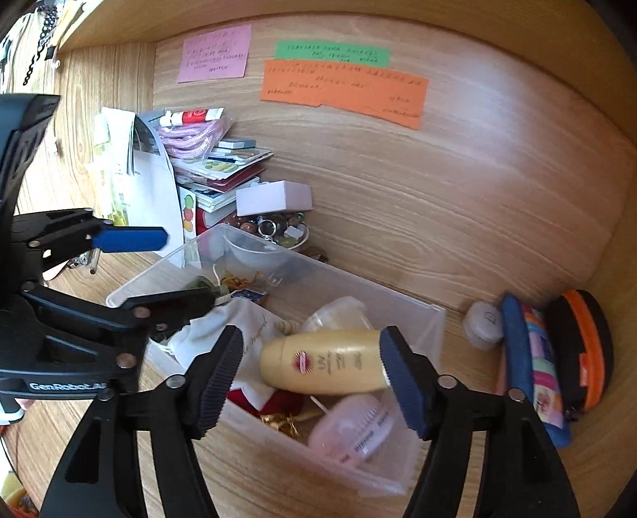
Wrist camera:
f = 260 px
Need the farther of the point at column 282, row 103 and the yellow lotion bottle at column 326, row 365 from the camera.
the point at column 282, row 103
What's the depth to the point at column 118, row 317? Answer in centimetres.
8.1 cm
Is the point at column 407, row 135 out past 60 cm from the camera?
no
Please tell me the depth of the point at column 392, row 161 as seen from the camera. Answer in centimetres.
27.3 cm
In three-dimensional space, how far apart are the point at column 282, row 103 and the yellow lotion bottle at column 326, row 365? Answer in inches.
11.9 in
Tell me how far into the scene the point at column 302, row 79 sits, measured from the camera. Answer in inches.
10.1 in
